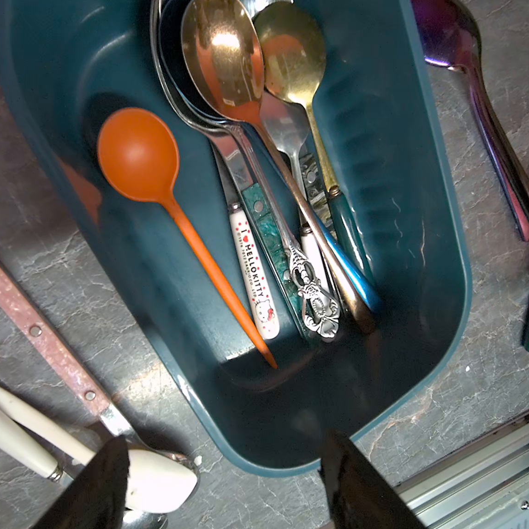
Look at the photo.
left/right distance from the fingertips to the dark teal storage box at (72, 50)
Roughly is fine.

Left: 7 centimetres

How much should the hand move up or down, in its own frame, to line up with the dark teal storage box at (72, 50)? Roughly is fine.

Up: 11 centimetres

Estimate depth: the dark teal storage box at (72, 50). Roughly is fine.

Approx. 14 centimetres

